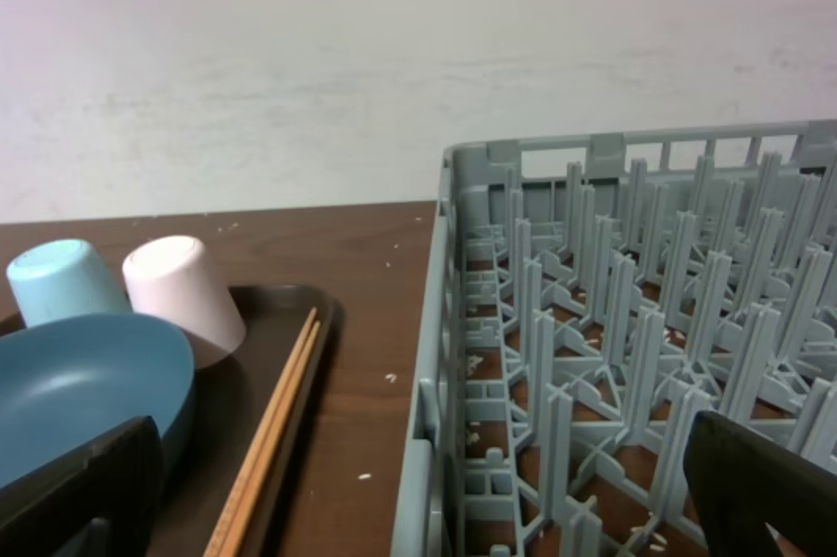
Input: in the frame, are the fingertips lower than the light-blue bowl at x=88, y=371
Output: yes
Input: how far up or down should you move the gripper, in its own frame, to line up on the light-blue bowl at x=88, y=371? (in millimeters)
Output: 143 down
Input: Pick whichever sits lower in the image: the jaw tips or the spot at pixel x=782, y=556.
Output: the spot at pixel x=782, y=556
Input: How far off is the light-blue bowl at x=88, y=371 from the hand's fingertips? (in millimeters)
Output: 361
